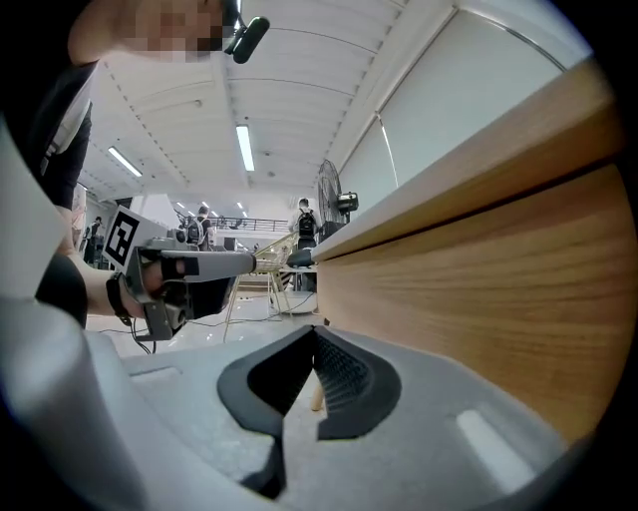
Input: In this picture, how far from the camera is the surface at 218,200, in feet? Reply in plain English.
Output: Approximately 13.4 feet.
Input: In this picture, how far from the camera is the surface at 357,186, in feet? Reply in plain English.
Output: Approximately 7.2 feet.
Input: In this picture, how far from the camera is the surface at 185,196, in feet? Reply in plain English.
Output: Approximately 11.8 feet.
Input: In this picture, how far from the camera is the surface at 254,120, in feet? Reply in plain English.
Output: Approximately 6.3 feet.
Input: In this picture, how far from the camera is the surface at 326,152, in feet? Reply in plain English.
Output: Approximately 9.0 feet.
